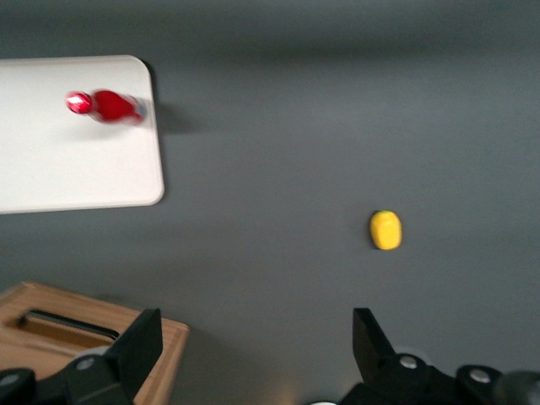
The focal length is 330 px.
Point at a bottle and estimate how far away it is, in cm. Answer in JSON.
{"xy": [110, 107], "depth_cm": 45.7}
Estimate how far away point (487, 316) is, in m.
0.722
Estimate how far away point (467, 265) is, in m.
0.691
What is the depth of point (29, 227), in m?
0.623
